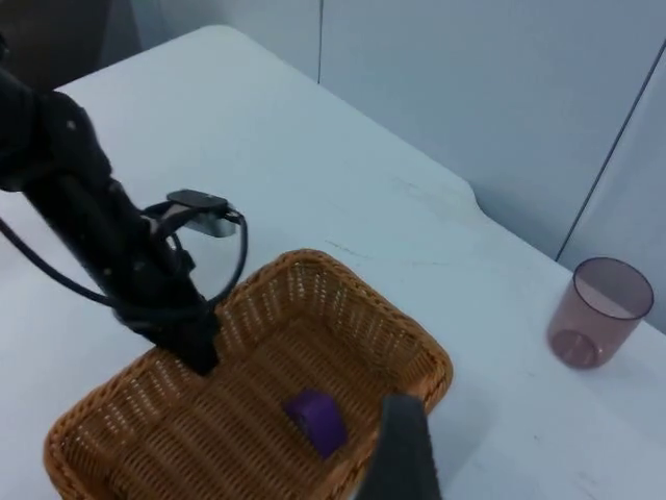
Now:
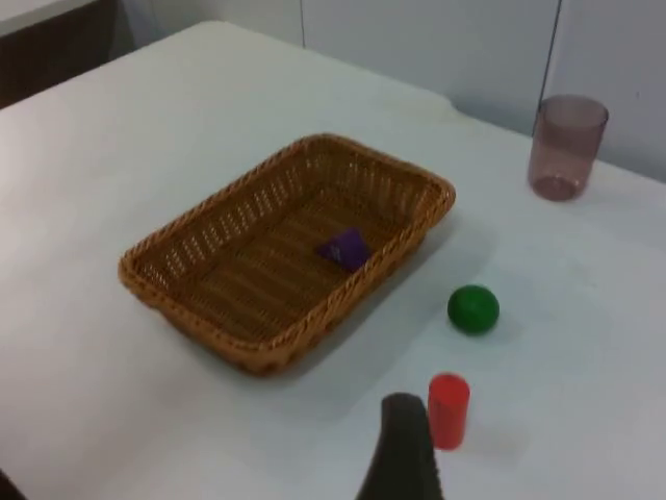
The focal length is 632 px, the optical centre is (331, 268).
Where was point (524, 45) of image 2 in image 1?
[568, 166]
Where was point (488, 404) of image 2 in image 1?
out of view
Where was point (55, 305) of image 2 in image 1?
out of view
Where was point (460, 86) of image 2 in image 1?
[487, 182]
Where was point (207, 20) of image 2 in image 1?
[217, 26]
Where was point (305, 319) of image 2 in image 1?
out of view
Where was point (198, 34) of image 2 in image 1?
[203, 50]
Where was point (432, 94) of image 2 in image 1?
[455, 181]
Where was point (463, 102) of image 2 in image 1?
[488, 197]
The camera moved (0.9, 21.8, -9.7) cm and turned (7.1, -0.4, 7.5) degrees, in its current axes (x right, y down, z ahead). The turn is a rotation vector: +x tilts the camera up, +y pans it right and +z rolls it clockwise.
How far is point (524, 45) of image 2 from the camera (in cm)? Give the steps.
Same point in image 1: (568, 166)
Lens distortion: small
Without the rotation = (568, 166) rotated by (-7.1, 0.4, -7.5) degrees = (559, 215)
Shift in y = 215 - 45 = 170 px
Pixels from centre = 215 - 268 = -53 px
Depth = (focal length · move down - pixels from centre · move ahead) / shift = (632 · 21.8 - (-53) · (-9.7)) / 170 = (13777.6 - 514.1) / 170 = 13263.5 / 170 = 78.0 cm
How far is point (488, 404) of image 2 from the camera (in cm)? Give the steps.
Same point in image 1: out of view, so can't triangulate
Estimated depth ≈ 50.9 cm
